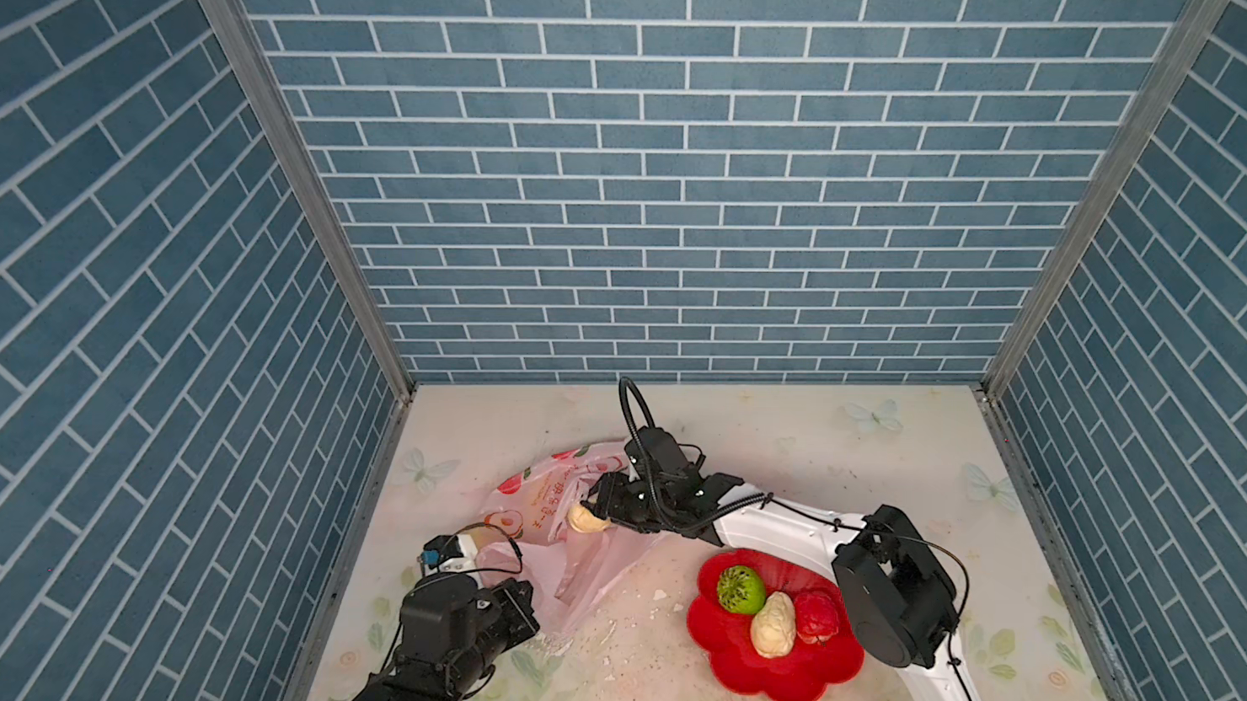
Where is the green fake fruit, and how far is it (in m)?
(741, 591), 0.878 m
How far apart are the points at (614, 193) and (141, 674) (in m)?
0.844
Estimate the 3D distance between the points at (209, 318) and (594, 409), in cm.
62.5
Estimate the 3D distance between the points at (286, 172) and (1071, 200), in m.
1.194
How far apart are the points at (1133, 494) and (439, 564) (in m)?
0.949
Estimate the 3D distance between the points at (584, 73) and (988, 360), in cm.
91.8
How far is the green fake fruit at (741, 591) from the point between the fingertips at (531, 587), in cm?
29.4
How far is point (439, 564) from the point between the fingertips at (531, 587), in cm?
14.5
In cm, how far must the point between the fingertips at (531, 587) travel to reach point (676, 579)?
26.3
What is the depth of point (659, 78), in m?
0.833
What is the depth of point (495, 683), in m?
0.869
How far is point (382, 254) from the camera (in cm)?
103.8
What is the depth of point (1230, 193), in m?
0.744
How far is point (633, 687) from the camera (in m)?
0.863
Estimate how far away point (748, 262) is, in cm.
105.5
